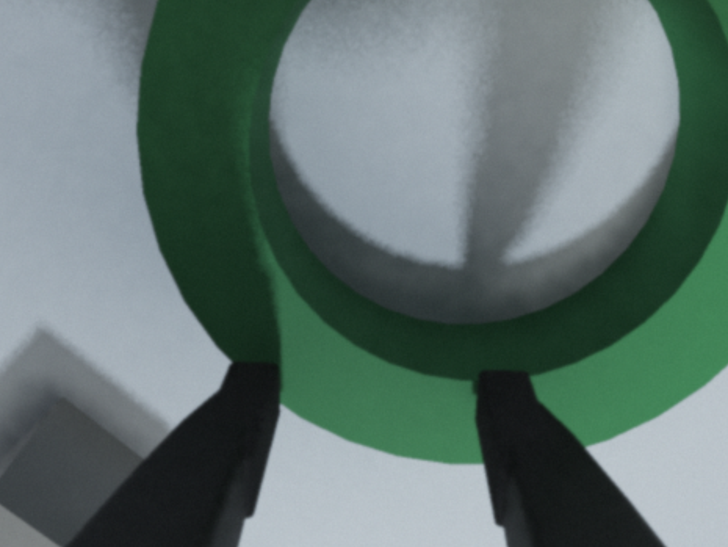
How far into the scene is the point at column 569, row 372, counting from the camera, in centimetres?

It's 12.5 centimetres away.

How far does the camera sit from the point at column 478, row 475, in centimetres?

Roughly 16.1 centimetres from the viewpoint.

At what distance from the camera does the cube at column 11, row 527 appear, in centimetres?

The camera is 12.6 centimetres from the cube at column 11, row 527.

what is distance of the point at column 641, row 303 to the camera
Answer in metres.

0.126 metres, roughly.

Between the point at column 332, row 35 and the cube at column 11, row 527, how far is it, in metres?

It's about 0.102 metres.

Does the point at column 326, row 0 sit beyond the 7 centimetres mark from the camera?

yes

